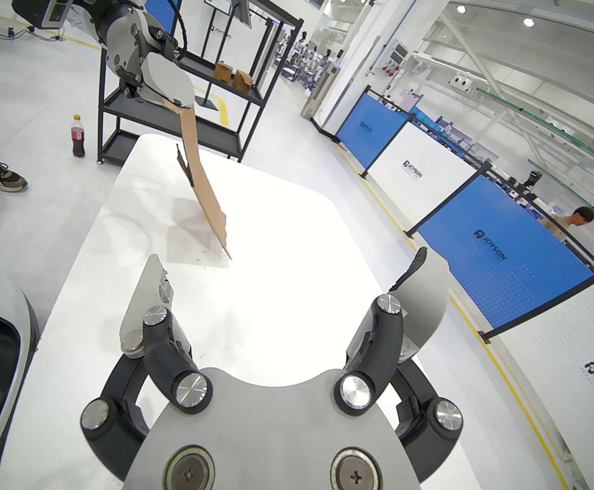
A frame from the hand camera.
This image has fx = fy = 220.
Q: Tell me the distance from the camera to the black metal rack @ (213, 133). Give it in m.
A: 1.41
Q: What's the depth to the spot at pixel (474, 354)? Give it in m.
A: 1.85
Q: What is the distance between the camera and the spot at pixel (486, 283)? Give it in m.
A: 2.30
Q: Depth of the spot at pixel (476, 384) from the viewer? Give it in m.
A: 1.60
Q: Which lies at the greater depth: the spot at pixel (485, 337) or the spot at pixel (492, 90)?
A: spot at pixel (492, 90)
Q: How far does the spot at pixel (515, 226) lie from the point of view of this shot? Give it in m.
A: 2.13
